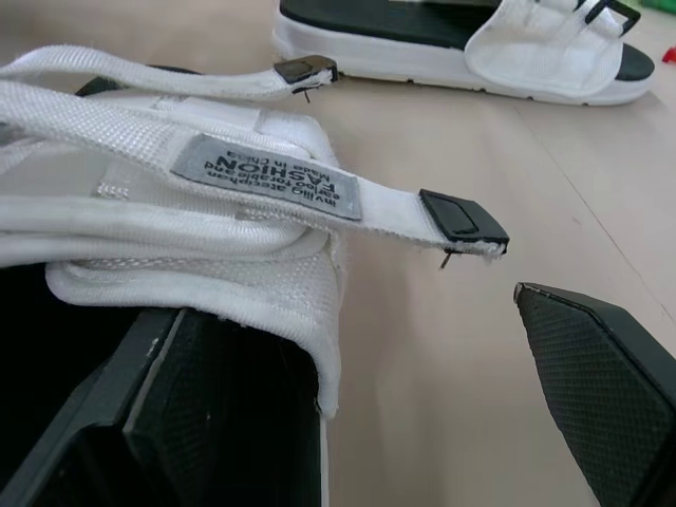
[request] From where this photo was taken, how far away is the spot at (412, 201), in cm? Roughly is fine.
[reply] I'd say 11 centimeters.
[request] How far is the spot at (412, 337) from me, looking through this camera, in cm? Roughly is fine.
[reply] Looks like 15 centimeters.
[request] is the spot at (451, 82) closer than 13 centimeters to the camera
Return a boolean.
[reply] False
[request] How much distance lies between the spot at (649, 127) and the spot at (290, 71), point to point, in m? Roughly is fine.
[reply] Looks like 0.29 meters.
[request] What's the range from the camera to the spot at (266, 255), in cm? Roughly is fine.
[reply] About 8 centimeters.
